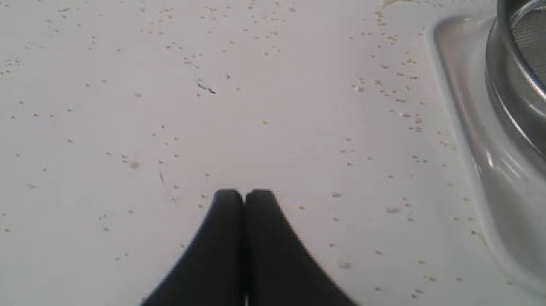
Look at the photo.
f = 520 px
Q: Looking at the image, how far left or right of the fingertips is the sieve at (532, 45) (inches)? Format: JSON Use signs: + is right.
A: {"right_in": 7}
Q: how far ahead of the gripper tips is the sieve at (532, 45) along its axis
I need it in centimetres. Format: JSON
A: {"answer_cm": 22}
